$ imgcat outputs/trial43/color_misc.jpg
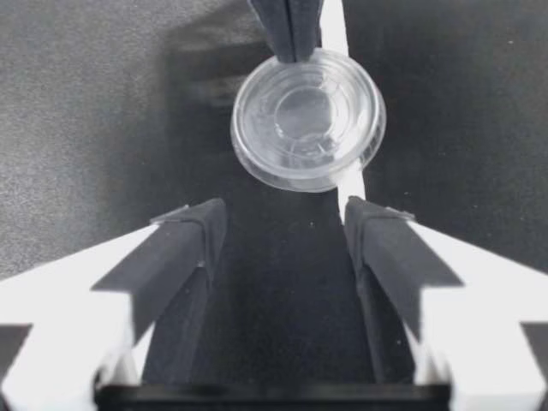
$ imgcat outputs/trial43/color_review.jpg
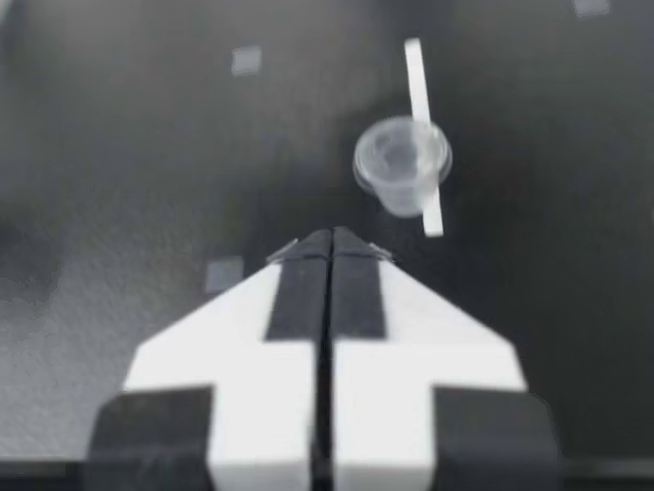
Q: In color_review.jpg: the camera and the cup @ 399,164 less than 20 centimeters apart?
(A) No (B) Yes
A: A
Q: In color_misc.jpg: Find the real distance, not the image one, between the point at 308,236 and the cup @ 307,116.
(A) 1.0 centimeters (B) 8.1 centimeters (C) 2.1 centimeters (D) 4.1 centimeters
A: D
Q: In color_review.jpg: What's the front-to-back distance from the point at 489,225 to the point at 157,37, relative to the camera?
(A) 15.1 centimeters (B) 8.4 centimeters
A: A
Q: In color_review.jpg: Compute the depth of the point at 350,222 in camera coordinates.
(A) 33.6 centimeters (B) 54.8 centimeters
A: A
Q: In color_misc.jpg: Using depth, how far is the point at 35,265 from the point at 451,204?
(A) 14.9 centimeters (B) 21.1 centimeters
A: A
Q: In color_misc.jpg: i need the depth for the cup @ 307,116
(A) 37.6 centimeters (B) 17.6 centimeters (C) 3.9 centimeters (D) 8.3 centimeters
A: B
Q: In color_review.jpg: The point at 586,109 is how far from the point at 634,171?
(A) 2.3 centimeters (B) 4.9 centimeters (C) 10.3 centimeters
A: B
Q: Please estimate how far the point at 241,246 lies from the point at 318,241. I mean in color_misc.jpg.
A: 2.7 centimeters.
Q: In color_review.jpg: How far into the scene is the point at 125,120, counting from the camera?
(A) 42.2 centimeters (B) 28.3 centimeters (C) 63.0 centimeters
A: A
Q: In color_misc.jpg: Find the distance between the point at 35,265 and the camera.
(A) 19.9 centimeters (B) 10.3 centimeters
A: A
